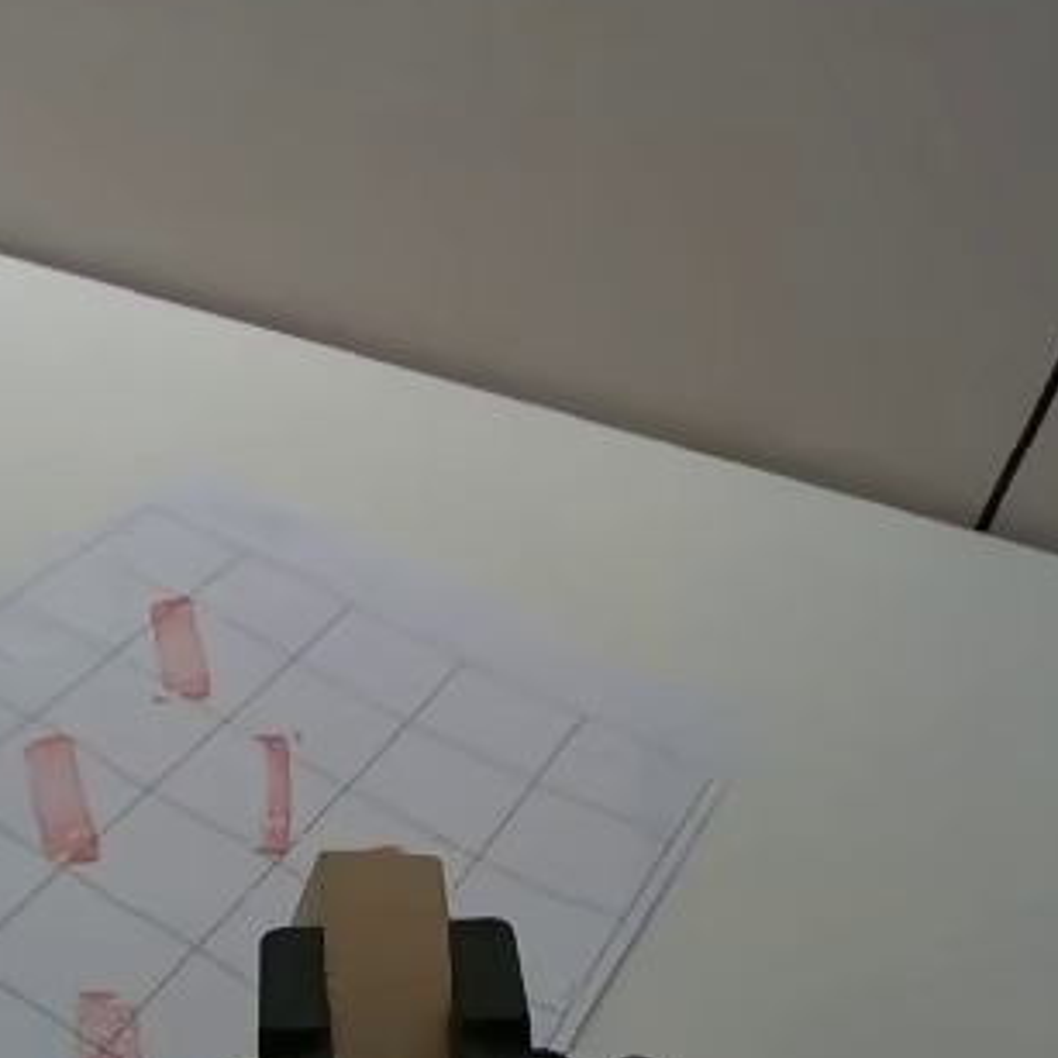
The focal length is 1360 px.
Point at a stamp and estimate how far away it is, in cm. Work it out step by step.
Pixel: (380, 963)
Edges: (330, 1046), (451, 1038)
Size in the image = √((451 − 330)² + (1046 − 1038)²) = 121 px
Physical size ≈ 1.4 cm
Distance = focal length × physical size ÷ size in the image = 1360 × 1.4 ÷ 121 = 15.7 cm
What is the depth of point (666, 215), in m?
0.468
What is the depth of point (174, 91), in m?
0.498
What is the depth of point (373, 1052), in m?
0.160
